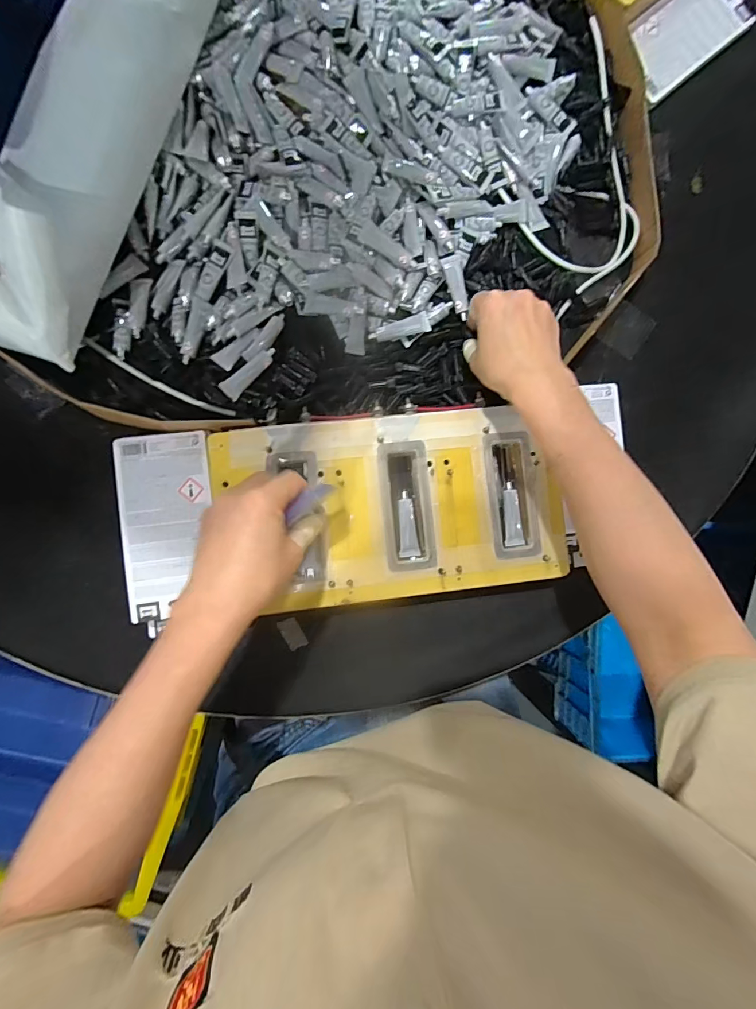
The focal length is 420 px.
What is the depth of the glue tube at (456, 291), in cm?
40.9
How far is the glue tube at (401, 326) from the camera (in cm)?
40.5
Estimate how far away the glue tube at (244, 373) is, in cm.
38.1
